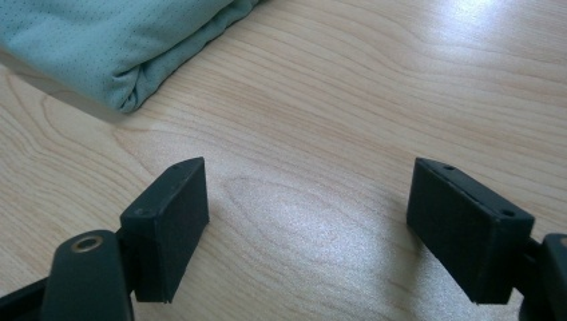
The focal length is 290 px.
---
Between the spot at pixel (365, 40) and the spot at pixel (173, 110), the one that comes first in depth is the spot at pixel (173, 110).
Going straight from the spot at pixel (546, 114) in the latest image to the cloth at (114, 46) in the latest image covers 0.188m.
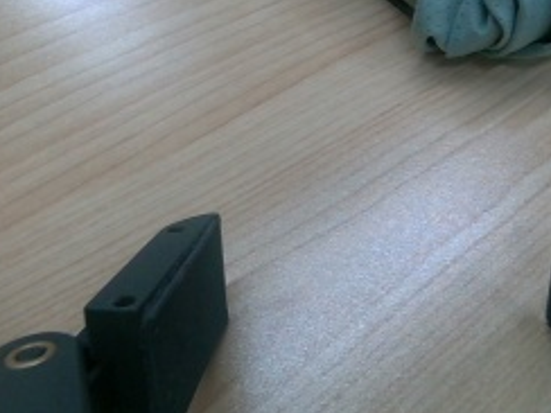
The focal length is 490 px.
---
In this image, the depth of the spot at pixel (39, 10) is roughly 0.178m.
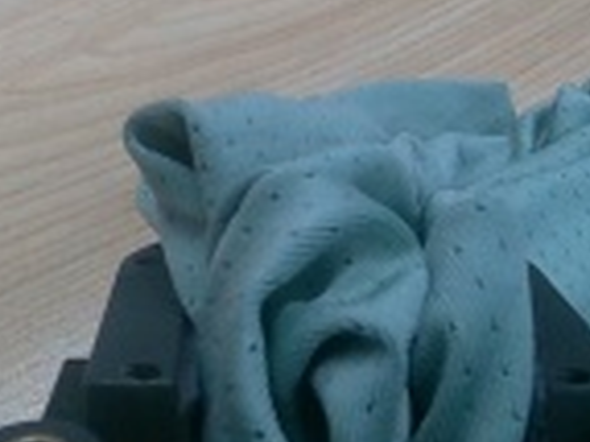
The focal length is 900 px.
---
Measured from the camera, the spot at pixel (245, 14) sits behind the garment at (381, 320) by 0.134m.
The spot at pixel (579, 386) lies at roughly 0.078m from the camera.
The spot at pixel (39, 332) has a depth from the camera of 0.157m.
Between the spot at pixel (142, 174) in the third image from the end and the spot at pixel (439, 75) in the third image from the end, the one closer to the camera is the spot at pixel (142, 174) in the third image from the end.
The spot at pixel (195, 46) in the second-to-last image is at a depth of 0.161m.
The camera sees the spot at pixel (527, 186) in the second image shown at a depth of 0.120m.
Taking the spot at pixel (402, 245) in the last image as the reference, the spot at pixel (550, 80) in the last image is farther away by 0.129m.
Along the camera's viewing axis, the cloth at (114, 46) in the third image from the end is 0.116m out.
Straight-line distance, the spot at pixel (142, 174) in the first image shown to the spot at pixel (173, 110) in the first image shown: 0.033m.
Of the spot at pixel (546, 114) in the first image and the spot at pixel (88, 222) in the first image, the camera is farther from the spot at pixel (546, 114) in the first image.
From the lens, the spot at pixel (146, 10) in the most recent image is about 0.212m away.
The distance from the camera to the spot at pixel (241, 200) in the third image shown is 0.095m.
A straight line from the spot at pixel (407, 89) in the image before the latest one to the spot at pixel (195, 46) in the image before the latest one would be 0.069m long.
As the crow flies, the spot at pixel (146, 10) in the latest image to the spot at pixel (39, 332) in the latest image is 0.089m.
